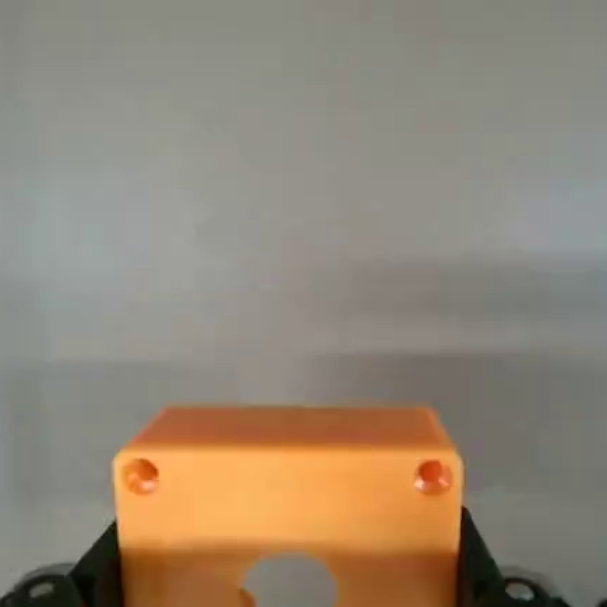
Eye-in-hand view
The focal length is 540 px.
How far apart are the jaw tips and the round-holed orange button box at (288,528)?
The round-holed orange button box at (288,528) is 4.0 centimetres away.

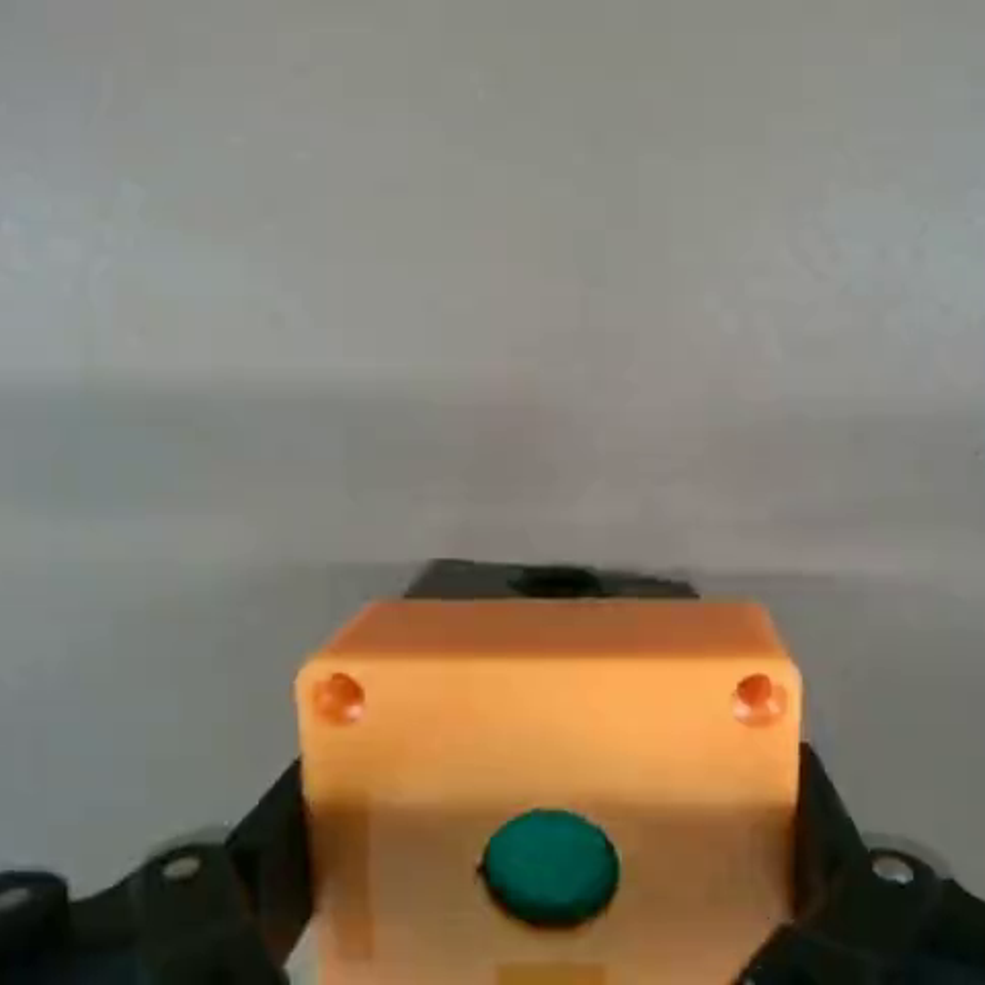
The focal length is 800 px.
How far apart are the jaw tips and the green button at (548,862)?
The green button at (548,862) is 3.3 centimetres away.

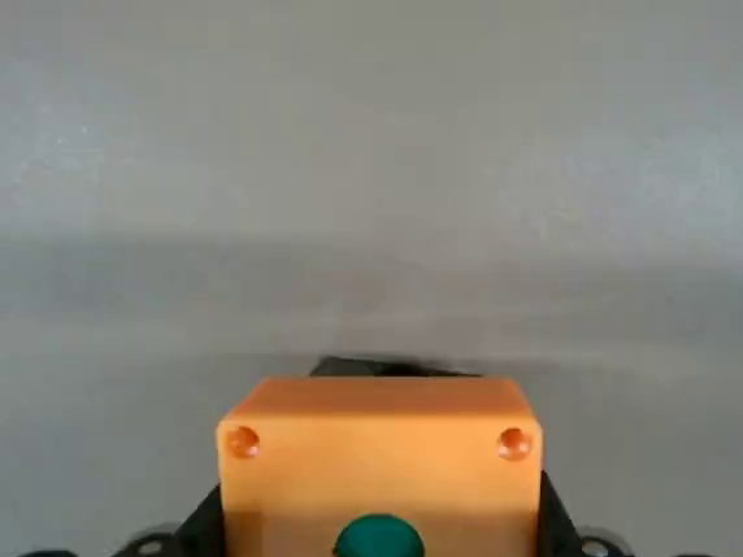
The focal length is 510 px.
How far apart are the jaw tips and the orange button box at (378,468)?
The orange button box at (378,468) is 4.3 centimetres away.

